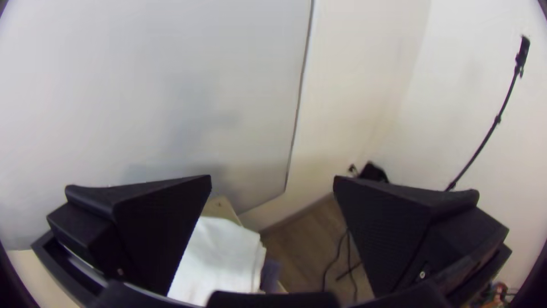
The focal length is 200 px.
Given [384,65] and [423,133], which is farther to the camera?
[423,133]

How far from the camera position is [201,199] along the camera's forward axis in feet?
0.302

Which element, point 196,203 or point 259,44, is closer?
point 196,203

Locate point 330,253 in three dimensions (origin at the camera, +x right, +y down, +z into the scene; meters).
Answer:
(0.433, 0.946, 1.251)

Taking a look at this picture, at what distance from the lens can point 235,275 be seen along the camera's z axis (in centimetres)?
20.1

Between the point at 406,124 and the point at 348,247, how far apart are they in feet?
3.424

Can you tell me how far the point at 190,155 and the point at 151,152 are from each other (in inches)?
4.27

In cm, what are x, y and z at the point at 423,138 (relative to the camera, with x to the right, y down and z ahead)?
(101.3, 5.5, 104.2)

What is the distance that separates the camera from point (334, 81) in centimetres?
62.6

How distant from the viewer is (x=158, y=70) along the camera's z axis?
1.068 feet

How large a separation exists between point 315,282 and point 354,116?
1.207 metres

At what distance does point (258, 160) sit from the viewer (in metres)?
0.657

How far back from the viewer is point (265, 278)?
27.9 cm

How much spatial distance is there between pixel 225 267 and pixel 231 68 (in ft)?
1.248

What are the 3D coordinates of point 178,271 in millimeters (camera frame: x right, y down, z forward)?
(-126, 186, 185)

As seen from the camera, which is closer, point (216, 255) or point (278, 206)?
point (216, 255)

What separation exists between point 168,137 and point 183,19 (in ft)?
0.885

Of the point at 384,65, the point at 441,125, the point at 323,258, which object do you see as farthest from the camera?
the point at 323,258

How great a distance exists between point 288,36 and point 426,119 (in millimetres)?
1121

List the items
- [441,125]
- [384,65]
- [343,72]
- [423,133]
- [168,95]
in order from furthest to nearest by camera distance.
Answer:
[423,133], [441,125], [384,65], [343,72], [168,95]

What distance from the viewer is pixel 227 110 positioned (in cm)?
47.3

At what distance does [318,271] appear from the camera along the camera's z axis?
3.781 ft

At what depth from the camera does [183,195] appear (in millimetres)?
75
